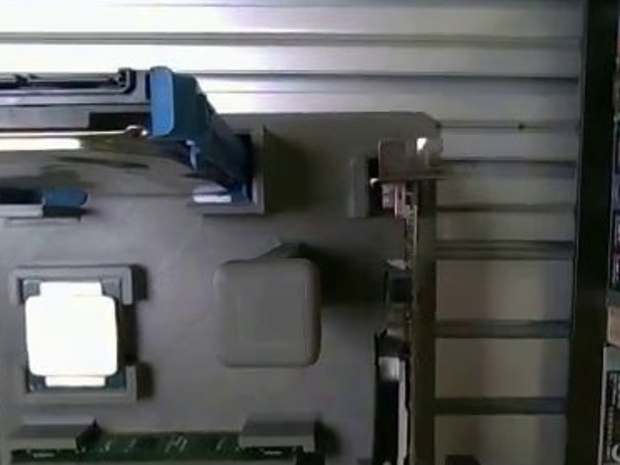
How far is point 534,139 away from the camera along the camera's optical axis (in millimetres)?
319

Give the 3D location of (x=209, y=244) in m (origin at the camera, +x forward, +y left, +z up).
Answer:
(0.318, 0.048, -0.006)

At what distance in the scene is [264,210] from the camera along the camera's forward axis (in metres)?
0.284

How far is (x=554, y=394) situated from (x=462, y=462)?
203 mm

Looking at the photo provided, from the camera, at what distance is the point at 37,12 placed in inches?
12.92

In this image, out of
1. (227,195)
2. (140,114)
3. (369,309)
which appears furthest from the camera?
(369,309)

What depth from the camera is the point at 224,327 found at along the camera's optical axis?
0.584 ft

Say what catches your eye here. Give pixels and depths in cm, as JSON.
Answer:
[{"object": "gpu", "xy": [394, 385], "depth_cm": 24.1}]

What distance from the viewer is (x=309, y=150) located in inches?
12.47

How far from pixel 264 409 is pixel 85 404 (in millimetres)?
88

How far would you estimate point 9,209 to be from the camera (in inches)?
11.16

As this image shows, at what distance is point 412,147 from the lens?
0.194m

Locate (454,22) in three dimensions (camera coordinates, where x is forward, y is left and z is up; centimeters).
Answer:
(32.0, -6.9, 10.0)

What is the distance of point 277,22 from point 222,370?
0.170m

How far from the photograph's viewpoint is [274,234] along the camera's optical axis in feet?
1.042

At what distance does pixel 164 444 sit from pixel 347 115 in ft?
0.587

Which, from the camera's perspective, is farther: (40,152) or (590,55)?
(590,55)
